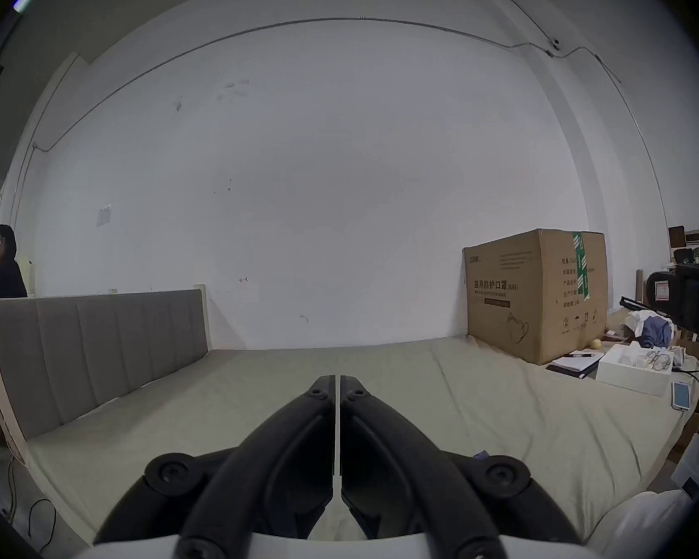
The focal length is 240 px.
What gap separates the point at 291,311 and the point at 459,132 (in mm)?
1595

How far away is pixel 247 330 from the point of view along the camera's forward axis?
1243mm

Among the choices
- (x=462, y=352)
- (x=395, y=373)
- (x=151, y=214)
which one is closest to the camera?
(x=395, y=373)

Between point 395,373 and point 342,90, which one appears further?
point 342,90

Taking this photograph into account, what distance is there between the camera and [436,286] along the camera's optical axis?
1.286 meters

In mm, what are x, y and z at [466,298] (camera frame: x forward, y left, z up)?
(1293, -696, -114)

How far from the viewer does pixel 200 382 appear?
2.380ft

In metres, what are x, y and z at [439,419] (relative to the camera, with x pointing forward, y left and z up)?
(0.487, -0.224, -0.343)

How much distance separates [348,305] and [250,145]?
1.163m

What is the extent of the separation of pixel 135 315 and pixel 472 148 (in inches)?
80.73

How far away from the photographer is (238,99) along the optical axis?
1237 millimetres

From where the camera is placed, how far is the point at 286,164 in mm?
1255

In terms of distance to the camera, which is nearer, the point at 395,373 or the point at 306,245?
the point at 395,373

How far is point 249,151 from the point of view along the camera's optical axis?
124.5cm

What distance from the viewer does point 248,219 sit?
1.246 metres

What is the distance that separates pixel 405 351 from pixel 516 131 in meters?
1.852

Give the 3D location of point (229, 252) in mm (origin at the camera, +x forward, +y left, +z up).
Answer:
(1241, 691, 155)

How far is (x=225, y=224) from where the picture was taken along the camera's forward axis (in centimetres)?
124.0

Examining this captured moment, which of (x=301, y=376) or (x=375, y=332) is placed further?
(x=375, y=332)

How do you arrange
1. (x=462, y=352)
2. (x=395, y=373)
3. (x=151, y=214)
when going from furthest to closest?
(x=151, y=214) > (x=462, y=352) > (x=395, y=373)

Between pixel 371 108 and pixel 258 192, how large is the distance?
916mm

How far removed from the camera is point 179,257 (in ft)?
4.023

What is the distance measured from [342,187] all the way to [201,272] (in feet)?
3.194
